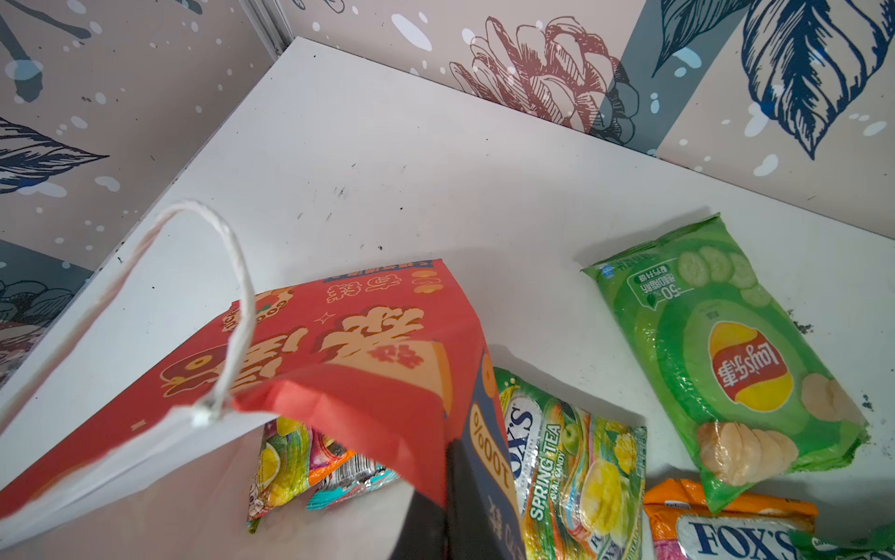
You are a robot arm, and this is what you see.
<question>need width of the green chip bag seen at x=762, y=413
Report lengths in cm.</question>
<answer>15.4</answer>
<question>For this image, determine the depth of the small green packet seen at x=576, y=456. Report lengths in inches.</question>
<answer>10.7</answer>
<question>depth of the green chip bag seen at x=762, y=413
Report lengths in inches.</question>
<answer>10.5</answer>
